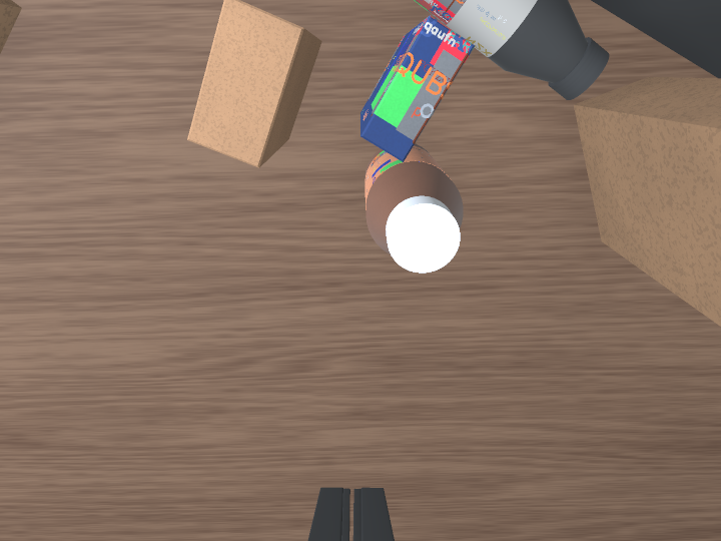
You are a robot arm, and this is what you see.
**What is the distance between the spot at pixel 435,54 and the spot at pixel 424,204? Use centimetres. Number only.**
6

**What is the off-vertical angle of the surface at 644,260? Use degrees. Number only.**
0

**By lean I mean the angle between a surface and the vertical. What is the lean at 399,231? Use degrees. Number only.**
90

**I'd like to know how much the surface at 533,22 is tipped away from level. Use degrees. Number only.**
3

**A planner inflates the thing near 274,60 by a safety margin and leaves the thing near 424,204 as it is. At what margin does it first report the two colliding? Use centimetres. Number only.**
5

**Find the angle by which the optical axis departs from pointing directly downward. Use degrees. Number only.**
22

